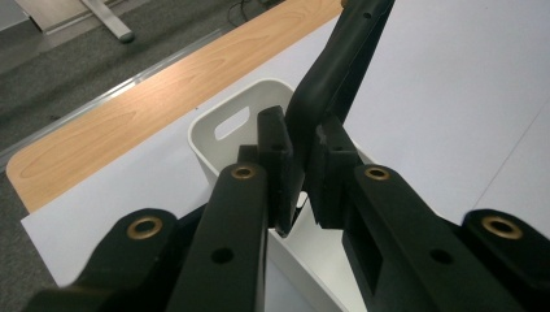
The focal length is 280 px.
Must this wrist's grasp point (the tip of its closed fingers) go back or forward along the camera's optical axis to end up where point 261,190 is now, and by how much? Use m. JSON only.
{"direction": "back", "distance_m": 0.033}

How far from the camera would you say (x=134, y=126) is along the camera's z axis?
34.8 centimetres

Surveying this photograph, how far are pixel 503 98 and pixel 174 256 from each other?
464 mm

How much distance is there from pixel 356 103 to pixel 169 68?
0.867 feet

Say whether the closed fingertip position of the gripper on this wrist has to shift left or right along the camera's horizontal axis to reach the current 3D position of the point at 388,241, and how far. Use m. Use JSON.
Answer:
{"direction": "right", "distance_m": 0.020}

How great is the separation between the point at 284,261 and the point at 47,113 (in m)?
1.367

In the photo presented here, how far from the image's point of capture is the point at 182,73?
0.396m

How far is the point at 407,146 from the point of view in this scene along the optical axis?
32.9 cm

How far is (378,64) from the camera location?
392mm

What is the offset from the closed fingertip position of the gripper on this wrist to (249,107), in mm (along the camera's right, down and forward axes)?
(-28, -40, 148)

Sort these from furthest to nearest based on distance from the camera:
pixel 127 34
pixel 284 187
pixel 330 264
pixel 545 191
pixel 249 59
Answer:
pixel 127 34 > pixel 249 59 > pixel 545 191 > pixel 330 264 > pixel 284 187

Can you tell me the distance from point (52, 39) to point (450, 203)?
1.763m

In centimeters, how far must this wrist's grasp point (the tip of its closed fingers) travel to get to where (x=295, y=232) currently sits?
18.0

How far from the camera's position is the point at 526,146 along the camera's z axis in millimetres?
338

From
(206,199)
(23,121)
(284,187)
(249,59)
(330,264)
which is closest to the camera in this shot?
(284,187)

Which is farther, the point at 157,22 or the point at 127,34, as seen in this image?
the point at 157,22

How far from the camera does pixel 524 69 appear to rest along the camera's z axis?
0.403 meters

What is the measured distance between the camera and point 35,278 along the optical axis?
2.882 ft

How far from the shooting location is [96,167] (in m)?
0.320

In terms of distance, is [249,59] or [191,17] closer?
[249,59]

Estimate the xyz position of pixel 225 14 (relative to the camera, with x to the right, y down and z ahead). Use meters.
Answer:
(-0.273, -0.768, 1.526)

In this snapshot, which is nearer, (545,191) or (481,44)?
(545,191)

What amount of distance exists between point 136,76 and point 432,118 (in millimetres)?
1286

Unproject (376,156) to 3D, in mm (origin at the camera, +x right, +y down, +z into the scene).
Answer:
(115, 0, 320)

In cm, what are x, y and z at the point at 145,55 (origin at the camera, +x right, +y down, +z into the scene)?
(-62.0, -48.4, 134.5)

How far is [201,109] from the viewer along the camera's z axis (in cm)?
33.9

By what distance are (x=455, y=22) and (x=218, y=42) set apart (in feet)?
1.245
